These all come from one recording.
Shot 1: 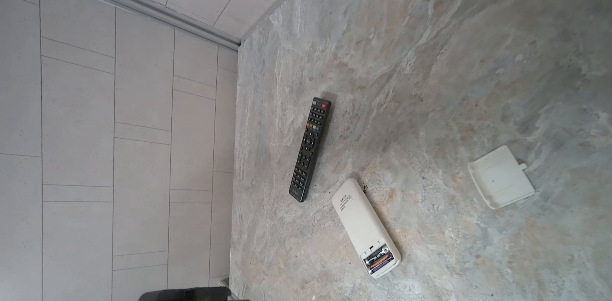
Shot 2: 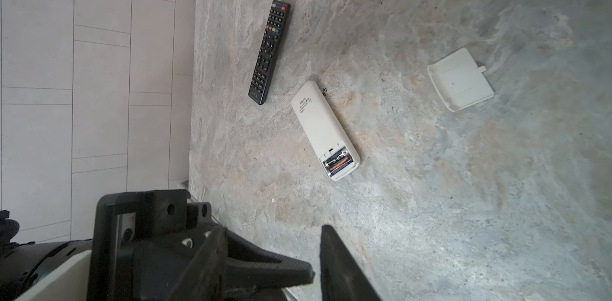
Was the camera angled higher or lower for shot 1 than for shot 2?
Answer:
Higher.
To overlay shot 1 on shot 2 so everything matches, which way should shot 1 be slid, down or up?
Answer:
Up.
